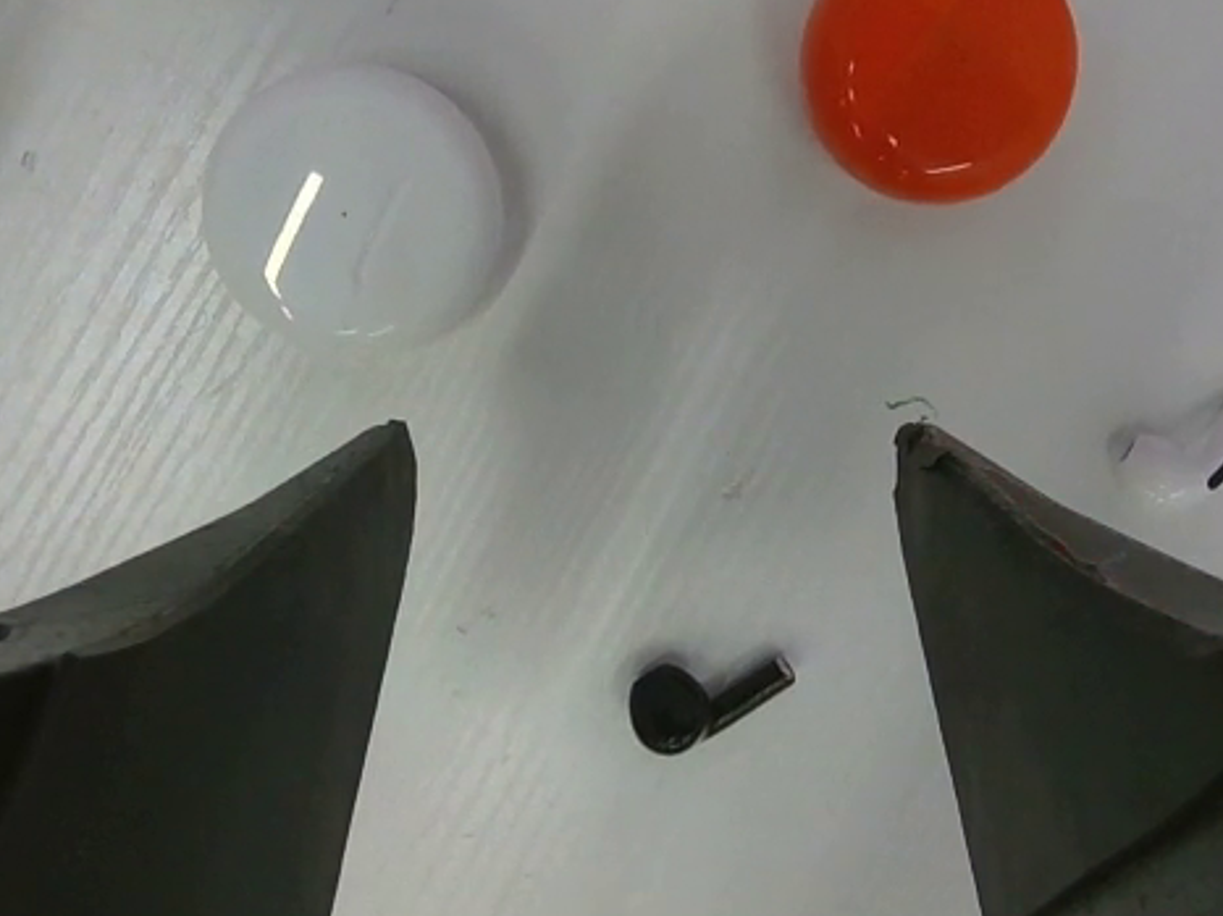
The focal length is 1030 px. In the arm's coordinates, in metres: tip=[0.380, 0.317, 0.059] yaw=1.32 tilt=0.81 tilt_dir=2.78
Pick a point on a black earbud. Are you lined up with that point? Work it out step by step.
Black earbud: at (675, 712)
Going straight down, the gripper lands at: (627, 397)
Error right in the picture: about 0.008 m
Error up in the picture: about -0.060 m
Picture right, in the arm's axes = (cos(yaw), sin(yaw)) = (cos(1.32), sin(1.32)) = (0.248, 0.969)
Picture up, in the arm's axes = (-sin(yaw), cos(yaw)) = (-0.969, 0.248)
Move = error right * picture right + error up * picture up = 0.008 * (0.248, 0.969) + (-0.060) * (-0.969, 0.248) = (0.060, -0.007) m
Goal = tip + move = (0.380, 0.317) + (0.060, -0.007) = (0.440, 0.310) m
Distance to move = sqrt(0.060^2 + (-0.007)^2) = 0.060 m
Lined up (within 0.02 m)? 0.060 >= 0.02, so no
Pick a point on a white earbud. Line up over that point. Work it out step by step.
White earbud: at (1166, 471)
Going straight down, the gripper lands at: (627, 397)
Error right in the picture: about 0.105 m
Error up in the picture: about -0.014 m
Picture right, in the arm's axes = (cos(yaw), sin(yaw)) = (cos(1.32), sin(1.32)) = (0.248, 0.969)
Picture up, in the arm's axes = (-sin(yaw), cos(yaw)) = (-0.969, 0.248)
Move = error right * picture right + error up * picture up = 0.105 * (0.248, 0.969) + (-0.014) * (-0.969, 0.248) = (0.040, 0.098) m
Goal = tip + move = (0.380, 0.317) + (0.040, 0.098) = (0.420, 0.415) m
Distance to move = sqrt(0.040^2 + 0.098^2) = 0.106 m
Lined up already (within 0.02 m)? 0.106 >= 0.02, so no
